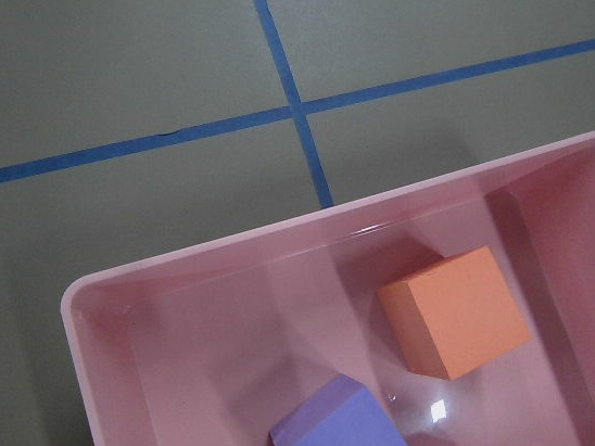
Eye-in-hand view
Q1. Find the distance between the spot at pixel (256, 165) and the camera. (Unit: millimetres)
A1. 370 mm

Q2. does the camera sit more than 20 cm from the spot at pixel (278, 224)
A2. Yes

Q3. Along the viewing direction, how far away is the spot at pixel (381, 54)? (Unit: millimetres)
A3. 403 mm

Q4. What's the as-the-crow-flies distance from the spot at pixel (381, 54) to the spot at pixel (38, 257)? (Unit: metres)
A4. 0.294 m

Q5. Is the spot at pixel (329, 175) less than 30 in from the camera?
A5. Yes

